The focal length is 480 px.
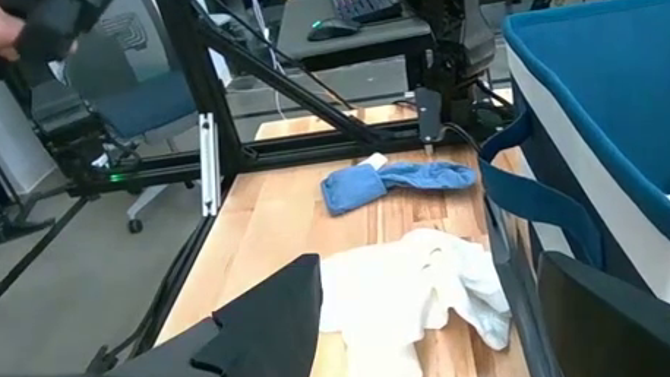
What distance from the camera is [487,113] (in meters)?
0.693

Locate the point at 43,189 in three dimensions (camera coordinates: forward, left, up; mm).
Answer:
(3573, 2025, -6)

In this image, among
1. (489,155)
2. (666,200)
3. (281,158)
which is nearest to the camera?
(666,200)

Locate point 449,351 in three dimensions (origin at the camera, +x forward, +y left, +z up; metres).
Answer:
(0.416, -0.104, -0.147)

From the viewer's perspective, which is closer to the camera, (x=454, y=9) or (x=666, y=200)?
(x=666, y=200)

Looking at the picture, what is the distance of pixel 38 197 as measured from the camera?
11.430 ft

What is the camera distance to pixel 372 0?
53.76 inches

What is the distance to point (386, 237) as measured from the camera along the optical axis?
1.933 feet

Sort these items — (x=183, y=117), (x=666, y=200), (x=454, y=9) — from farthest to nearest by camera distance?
1. (x=183, y=117)
2. (x=454, y=9)
3. (x=666, y=200)

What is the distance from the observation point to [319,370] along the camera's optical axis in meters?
0.434

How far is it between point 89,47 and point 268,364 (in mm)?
3214

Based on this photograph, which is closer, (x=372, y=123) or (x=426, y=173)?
(x=426, y=173)

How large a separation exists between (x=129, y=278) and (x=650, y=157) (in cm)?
241.1

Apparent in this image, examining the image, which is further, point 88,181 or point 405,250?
point 88,181

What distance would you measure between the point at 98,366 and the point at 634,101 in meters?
0.522

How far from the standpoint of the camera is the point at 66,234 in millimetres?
2923

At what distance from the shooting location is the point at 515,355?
15.61 inches

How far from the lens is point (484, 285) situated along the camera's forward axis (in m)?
0.421

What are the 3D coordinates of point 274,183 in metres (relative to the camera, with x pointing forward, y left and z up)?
(0.776, 0.093, 0.008)

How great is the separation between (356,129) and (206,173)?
244 mm

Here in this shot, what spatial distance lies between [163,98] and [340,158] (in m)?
2.306

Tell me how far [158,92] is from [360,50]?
2056mm

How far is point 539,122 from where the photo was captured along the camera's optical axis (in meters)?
0.269
